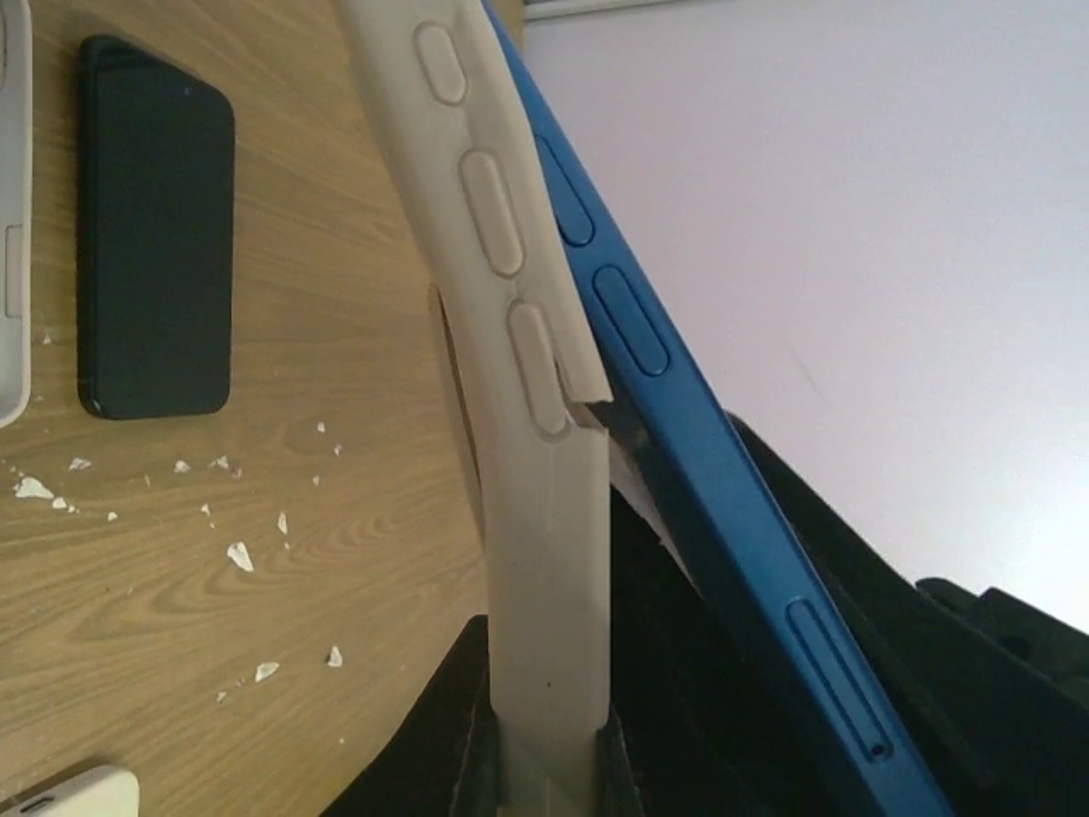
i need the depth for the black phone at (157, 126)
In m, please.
0.269

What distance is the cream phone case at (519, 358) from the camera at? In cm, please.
6.3

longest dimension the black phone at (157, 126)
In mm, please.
145

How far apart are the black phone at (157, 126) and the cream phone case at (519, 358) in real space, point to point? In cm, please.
28.1

